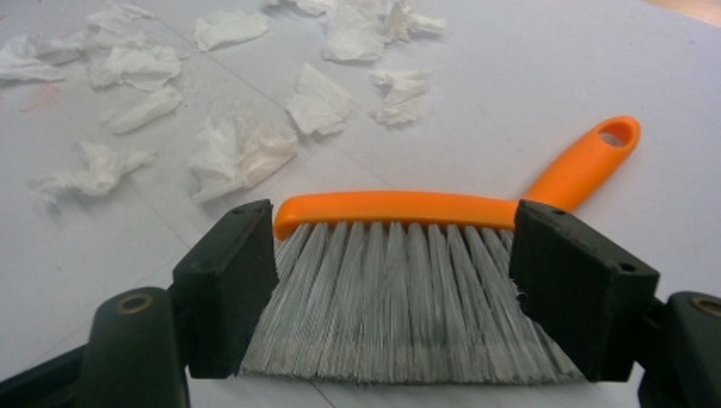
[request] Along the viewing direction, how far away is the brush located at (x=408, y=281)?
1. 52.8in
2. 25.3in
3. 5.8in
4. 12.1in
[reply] 3. 5.8in
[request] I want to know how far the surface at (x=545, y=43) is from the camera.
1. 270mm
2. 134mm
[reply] 1. 270mm
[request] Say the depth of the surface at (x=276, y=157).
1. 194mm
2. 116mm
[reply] 1. 194mm
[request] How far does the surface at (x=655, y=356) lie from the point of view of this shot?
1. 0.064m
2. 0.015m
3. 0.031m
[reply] 1. 0.064m
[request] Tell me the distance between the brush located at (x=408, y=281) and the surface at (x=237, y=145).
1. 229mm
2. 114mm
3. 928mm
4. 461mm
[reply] 2. 114mm
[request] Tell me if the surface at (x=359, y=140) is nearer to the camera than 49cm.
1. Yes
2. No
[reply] 1. Yes
